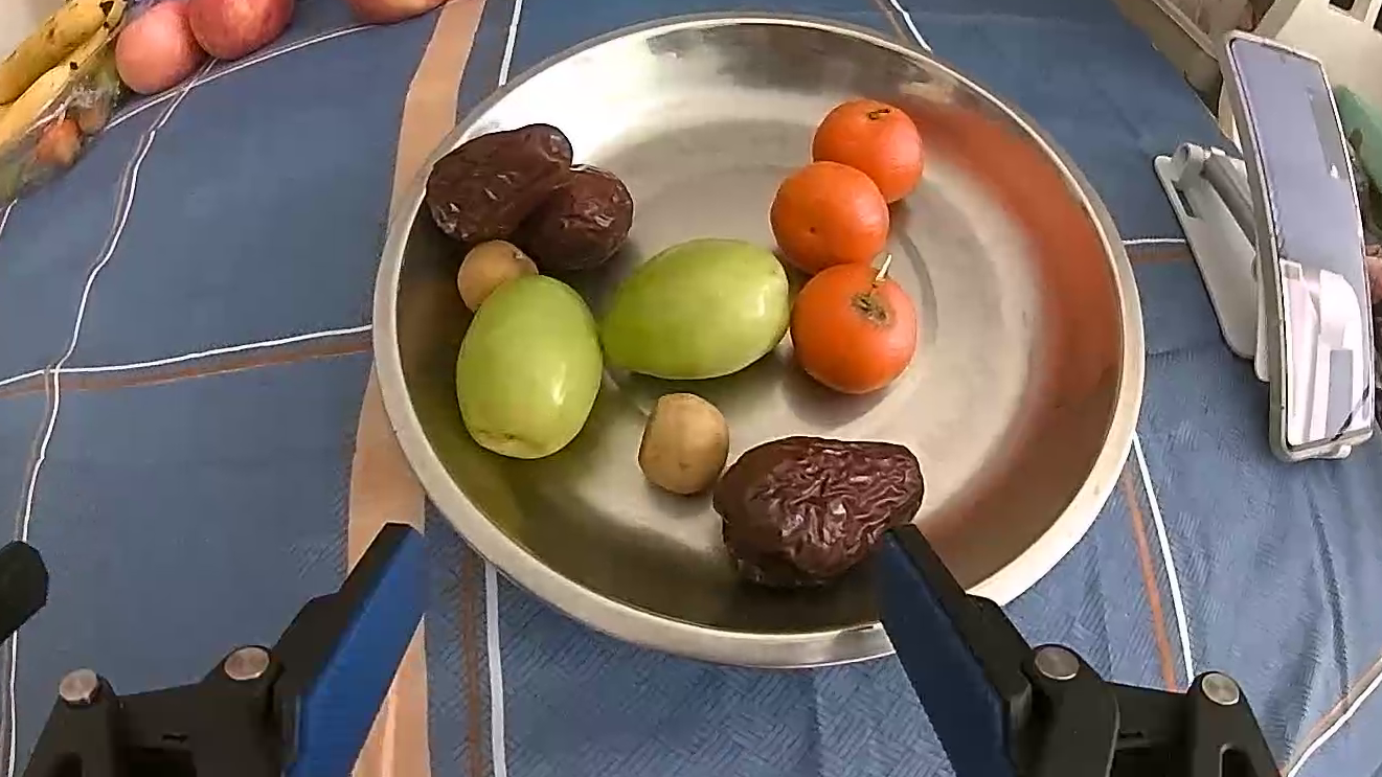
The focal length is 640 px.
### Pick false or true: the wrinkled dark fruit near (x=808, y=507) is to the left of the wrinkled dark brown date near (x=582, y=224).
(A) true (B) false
B

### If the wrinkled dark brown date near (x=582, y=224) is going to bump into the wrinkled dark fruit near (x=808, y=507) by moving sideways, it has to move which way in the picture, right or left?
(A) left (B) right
B

